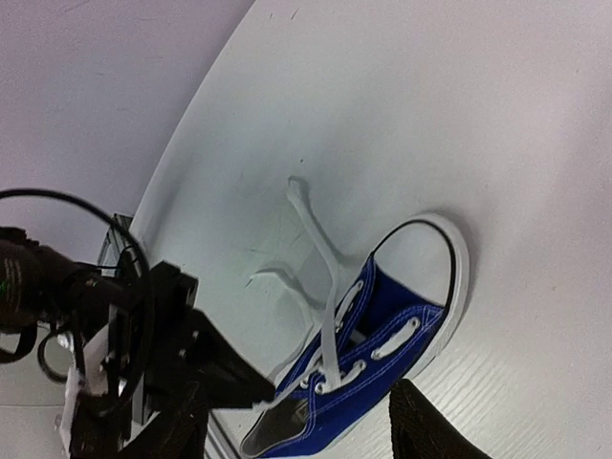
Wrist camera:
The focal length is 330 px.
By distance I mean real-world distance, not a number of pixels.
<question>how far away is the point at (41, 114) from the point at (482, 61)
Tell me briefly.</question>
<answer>roughly 645 millimeters</answer>
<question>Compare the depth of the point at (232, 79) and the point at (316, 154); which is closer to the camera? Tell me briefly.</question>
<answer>It's the point at (316, 154).</answer>
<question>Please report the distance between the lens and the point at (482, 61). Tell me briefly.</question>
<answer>Close to 247 millimeters.</answer>
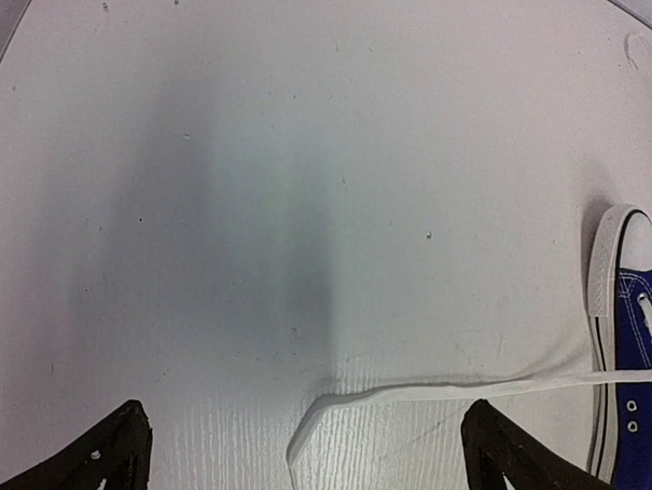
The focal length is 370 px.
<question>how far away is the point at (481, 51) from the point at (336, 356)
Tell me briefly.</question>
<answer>roughly 267 millimeters</answer>
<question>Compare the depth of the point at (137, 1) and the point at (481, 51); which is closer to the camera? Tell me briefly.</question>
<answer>It's the point at (137, 1).</answer>
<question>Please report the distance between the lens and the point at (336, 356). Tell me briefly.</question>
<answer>Close to 203 millimeters.</answer>
